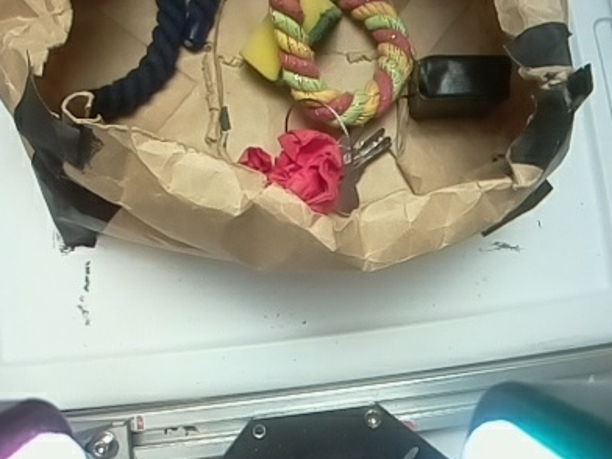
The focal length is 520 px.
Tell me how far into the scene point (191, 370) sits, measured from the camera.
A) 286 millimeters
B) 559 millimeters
A
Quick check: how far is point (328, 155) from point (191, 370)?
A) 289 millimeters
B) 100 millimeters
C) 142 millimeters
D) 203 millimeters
C
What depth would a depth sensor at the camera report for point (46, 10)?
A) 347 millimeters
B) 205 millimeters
B
